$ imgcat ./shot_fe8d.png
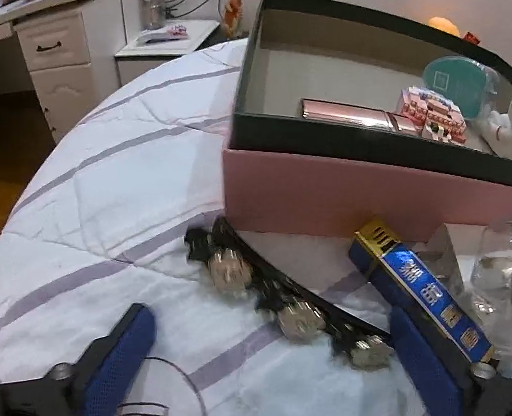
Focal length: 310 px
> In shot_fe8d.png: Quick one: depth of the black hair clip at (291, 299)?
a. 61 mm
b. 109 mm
b
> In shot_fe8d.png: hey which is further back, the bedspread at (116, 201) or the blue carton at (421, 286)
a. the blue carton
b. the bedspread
b
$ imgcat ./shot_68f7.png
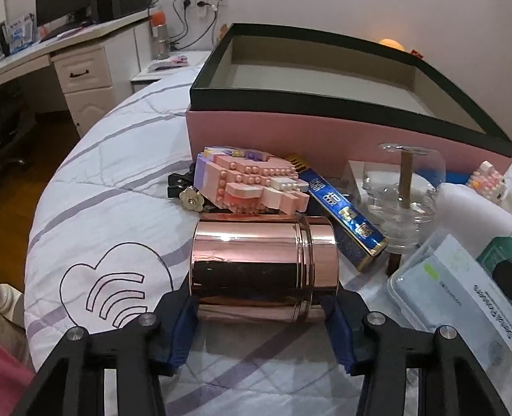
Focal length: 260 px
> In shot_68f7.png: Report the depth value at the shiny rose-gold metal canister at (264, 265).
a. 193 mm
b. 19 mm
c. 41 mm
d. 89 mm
d
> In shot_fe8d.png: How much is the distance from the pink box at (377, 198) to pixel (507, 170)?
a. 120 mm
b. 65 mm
b
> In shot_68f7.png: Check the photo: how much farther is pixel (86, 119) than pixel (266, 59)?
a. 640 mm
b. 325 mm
a
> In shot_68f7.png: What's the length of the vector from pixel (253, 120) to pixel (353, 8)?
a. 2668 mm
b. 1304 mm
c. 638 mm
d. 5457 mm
b
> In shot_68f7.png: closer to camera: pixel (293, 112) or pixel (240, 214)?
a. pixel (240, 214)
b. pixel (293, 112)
a
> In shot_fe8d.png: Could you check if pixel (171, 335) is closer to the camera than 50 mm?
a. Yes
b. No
b
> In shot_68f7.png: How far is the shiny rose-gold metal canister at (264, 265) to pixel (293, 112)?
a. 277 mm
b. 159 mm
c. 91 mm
c
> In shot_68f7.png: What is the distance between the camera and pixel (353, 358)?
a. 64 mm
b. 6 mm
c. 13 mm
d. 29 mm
a
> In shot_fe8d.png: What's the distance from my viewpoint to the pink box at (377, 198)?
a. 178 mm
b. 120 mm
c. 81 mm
b
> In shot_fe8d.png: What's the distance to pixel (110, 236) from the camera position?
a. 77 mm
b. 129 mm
b
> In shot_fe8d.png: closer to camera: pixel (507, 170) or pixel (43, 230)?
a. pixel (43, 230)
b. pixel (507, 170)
b
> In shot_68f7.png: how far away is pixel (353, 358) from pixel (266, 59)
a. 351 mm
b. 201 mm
a
